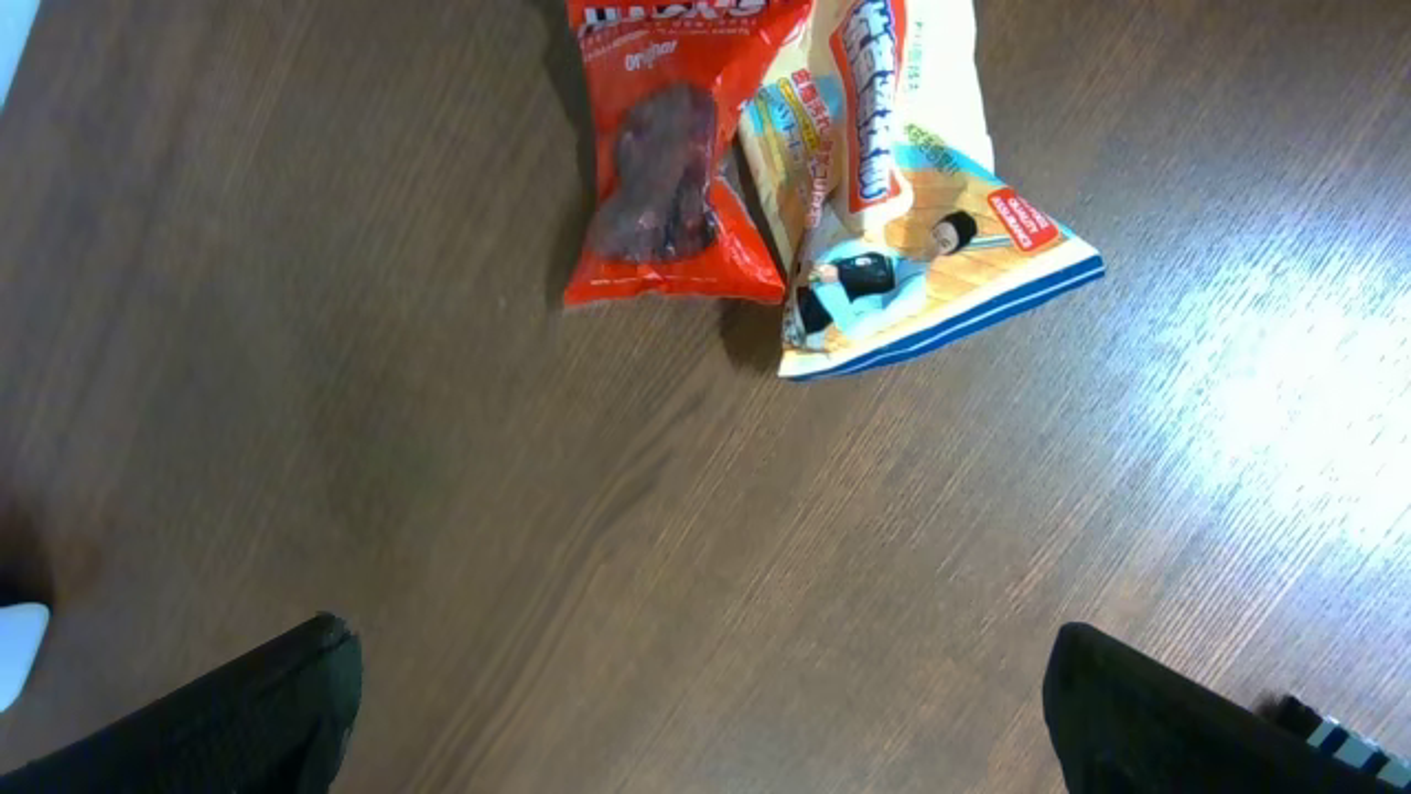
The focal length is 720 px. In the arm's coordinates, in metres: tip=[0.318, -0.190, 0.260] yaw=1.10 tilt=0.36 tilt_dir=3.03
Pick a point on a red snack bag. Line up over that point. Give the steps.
Red snack bag: at (677, 56)
Where the gripper would land: (772, 416)
Gap right in the image: about -0.038 m
Gap up in the image: about 0.154 m
Image right, in the arm's axes = (cos(yaw), sin(yaw)) = (cos(1.10), sin(1.10)) = (0.454, 0.891)
Image up, in the arm's axes = (-sin(yaw), cos(yaw)) = (-0.891, 0.454)
Move = gap right * image right + gap up * image up = -0.038 * (0.454, 0.891) + 0.154 * (-0.891, 0.454) = (-0.154, 0.036) m
New position = tip + move = (0.318, -0.190) + (-0.154, 0.036) = (0.164, -0.154) m
Distance to move = sqrt((-0.154)^2 + 0.036^2) = 0.158 m
Already lined up (within 0.02 m)? 0.158 >= 0.02, so no
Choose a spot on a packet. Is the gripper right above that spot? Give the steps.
Packet: at (922, 254)
Where the gripper would land: (772, 416)
Gap right in the image: about 0.061 m
Gap up in the image: about 0.074 m
Image right, in the arm's axes = (cos(yaw), sin(yaw)) = (cos(1.10), sin(1.10)) = (0.454, 0.891)
Image up, in the arm's axes = (-sin(yaw), cos(yaw)) = (-0.891, 0.454)
Move = gap right * image right + gap up * image up = 0.061 * (0.454, 0.891) + 0.074 * (-0.891, 0.454) = (-0.038, 0.088) m
New position = tip + move = (0.318, -0.190) + (-0.038, 0.088) = (0.280, -0.102) m
Distance to move = sqrt((-0.038)^2 + 0.088^2) = 0.096 m
Lined up (within 0.02 m)? 0.096 >= 0.02, so no
